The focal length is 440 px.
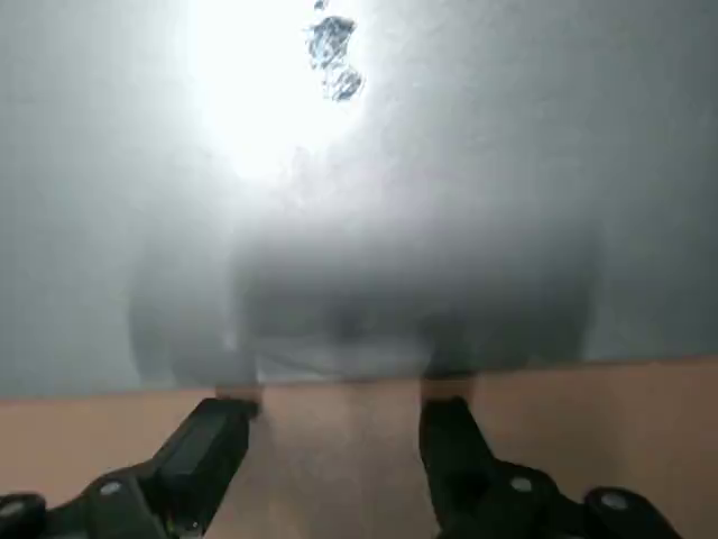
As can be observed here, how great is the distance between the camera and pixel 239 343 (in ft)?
0.51

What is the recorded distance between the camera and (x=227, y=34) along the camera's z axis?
137 millimetres

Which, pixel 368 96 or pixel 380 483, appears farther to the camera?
pixel 380 483

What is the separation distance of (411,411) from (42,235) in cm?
14.6

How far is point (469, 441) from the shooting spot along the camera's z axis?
4.49 inches

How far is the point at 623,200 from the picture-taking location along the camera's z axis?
14.1 cm

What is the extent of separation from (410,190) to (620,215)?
0.07 m

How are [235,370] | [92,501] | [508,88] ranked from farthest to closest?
[235,370]
[508,88]
[92,501]

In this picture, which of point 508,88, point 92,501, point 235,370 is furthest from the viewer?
point 235,370

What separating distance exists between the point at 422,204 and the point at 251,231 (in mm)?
58

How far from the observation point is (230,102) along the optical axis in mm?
140

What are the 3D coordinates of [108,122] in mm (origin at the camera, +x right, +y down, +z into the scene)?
(-85, -51, 144)

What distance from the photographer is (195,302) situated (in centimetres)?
15.3

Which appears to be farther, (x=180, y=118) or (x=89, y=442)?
(x=89, y=442)

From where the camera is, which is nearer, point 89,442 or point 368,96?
point 368,96

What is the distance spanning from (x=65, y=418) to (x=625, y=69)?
0.763 feet

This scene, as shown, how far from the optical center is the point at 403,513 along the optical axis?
166mm

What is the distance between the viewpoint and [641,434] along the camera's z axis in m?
0.16

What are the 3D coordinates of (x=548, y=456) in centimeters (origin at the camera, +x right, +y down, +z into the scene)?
(6.9, 6.8, 16.1)

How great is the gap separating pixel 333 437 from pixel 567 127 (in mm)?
135

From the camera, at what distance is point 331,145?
141mm

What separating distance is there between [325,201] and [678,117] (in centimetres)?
11.5

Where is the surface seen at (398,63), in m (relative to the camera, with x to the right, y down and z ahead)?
(0.011, -0.066, 0.136)
